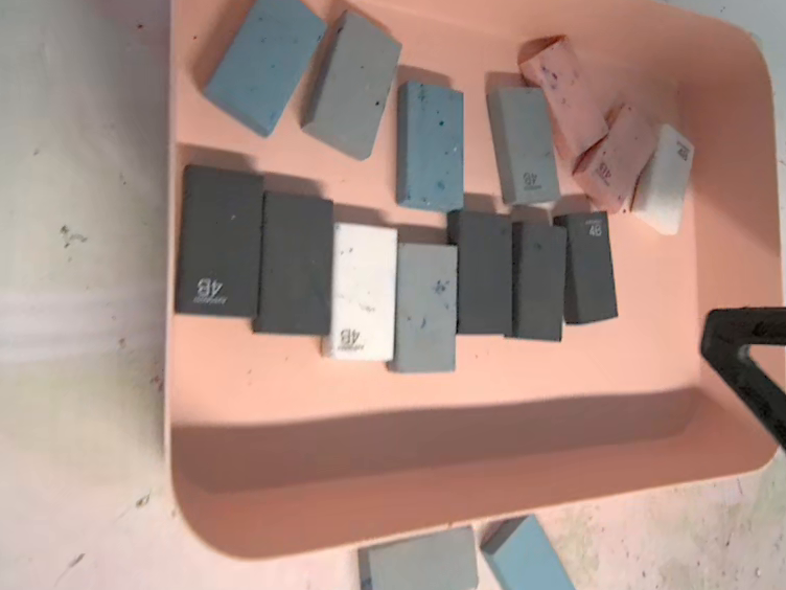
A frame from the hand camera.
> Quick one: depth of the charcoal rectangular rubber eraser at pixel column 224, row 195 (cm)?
Close to 22.4 centimetres.
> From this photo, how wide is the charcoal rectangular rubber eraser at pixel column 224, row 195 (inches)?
I'd put it at 1.0 inches.
